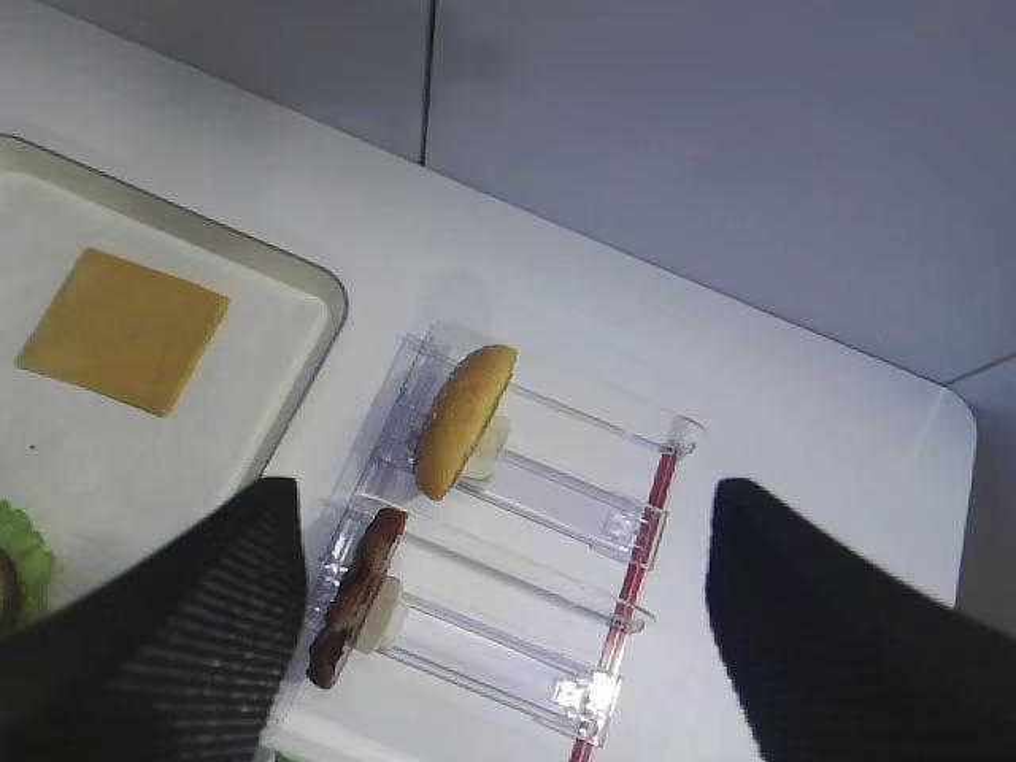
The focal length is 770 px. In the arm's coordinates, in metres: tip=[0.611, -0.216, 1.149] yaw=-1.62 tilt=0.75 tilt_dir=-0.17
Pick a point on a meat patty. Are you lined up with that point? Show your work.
Meat patty: pixel (357, 596)
Where the gripper would land, going straight down: (435, 616)
Gap right in the image ≈ -0.038 m
Gap up in the image ≈ 0.004 m
Image right, in the arm's axes = (cos(yaw), sin(yaw)) = (cos(-1.62), sin(-1.62)) = (-0.049, -0.999)
Image up, in the arm's axes = (-sin(yaw), cos(yaw)) = (0.999, -0.049)
Move = gap right × image right + gap up × image up = -0.038 × (-0.049, -0.999) + 0.004 × (0.999, -0.049) = (0.006, 0.038) m
New position = tip + move = (0.611, -0.216) + (0.006, 0.038) = (0.617, -0.178) m
Distance to move = √(0.006² + 0.038²) = 0.038 m
Lined up (within 0.02 m)? 0.038 ≥ 0.02, so no
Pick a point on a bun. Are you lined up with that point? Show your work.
Bun: pixel (464, 419)
Where the gripper would land, going straight down: (435, 616)
Gap right in the image ≈ 0.008 m
Gap up in the image ≈ 0.089 m
Image right, in the arm's axes = (cos(yaw), sin(yaw)) = (cos(-1.62), sin(-1.62)) = (-0.049, -0.999)
Image up, in the arm's axes = (-sin(yaw), cos(yaw)) = (0.999, -0.049)
Move = gap right × image right + gap up × image up = 0.008 × (-0.049, -0.999) + 0.089 × (0.999, -0.049) = (0.089, -0.012) m
New position = tip + move = (0.611, -0.216) + (0.089, -0.012) = (0.700, -0.228) m
Distance to move = √(0.089² + (-0.012)²) = 0.090 m
Lined up (within 0.02 m)? 0.090 ≥ 0.02, so no
